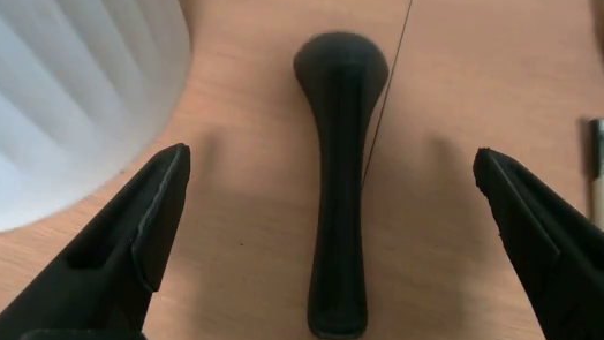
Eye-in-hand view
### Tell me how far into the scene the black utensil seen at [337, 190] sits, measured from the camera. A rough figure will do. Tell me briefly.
Roughly 7 in.

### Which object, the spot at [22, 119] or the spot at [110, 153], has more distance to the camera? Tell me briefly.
The spot at [110, 153] is deeper.

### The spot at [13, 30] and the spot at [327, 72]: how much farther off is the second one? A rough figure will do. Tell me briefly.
That's about 3 in.

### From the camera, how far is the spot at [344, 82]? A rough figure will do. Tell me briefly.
Close to 7 in.

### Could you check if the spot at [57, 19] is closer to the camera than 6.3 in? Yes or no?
Yes

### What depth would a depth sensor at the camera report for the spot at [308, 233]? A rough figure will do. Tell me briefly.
7 in from the camera.

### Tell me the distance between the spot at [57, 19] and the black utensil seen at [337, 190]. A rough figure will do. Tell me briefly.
Around 5 in, point to point.

